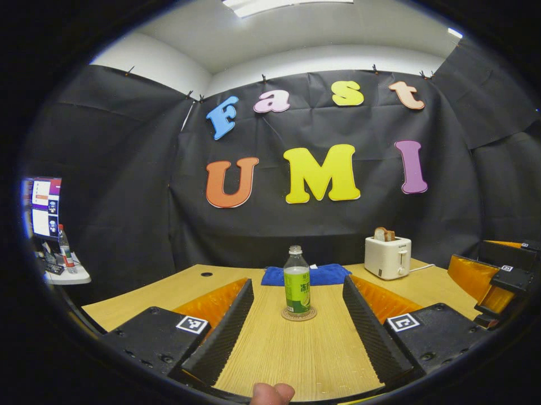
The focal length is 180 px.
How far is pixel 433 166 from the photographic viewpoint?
1.897 feet

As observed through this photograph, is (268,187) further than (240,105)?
No

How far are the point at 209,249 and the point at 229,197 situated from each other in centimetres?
31.9

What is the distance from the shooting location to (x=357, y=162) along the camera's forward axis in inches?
27.59

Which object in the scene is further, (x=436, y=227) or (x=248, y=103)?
(x=248, y=103)

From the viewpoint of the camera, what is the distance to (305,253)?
72.4 cm

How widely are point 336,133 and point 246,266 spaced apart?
0.85 metres

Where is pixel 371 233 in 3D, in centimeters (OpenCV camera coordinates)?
(42.3, 15.0, 66.0)

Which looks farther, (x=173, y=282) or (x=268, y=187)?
(x=268, y=187)

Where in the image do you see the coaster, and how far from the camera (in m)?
[298, 315], 0.330 m

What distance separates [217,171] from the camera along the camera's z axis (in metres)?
0.91

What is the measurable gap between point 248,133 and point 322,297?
0.94 metres

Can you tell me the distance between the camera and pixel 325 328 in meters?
0.27

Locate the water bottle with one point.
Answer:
(297, 281)

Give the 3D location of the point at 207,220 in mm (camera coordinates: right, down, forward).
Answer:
(-320, 99, 860)

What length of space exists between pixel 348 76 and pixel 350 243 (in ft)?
3.65

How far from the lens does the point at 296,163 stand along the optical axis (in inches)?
30.82

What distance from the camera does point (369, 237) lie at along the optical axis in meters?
0.66

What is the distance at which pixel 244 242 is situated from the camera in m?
0.80
